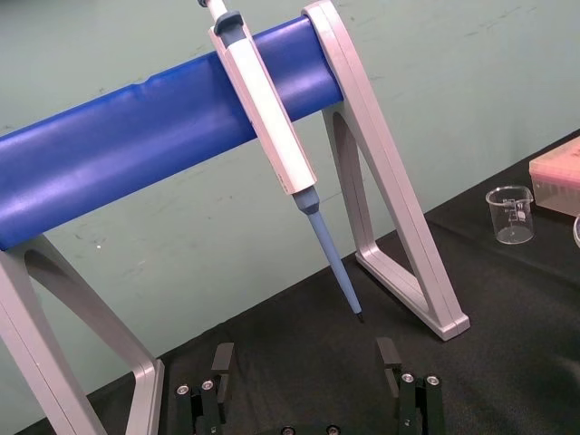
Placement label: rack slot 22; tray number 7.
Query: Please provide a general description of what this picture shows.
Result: A pipette hangs on a stand with a blue crossbar above a black surface, with a small clear beaker to the right and the dark jaws of a gripper at the bottom edge.
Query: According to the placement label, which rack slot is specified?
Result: The label specifies rack slot 22.
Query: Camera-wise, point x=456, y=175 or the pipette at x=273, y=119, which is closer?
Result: the pipette at x=273, y=119
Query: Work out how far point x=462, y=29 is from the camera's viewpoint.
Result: about 72.2cm
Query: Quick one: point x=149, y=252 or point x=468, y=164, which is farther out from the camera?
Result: point x=468, y=164
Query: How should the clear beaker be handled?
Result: Grip it gently and keep it upright.
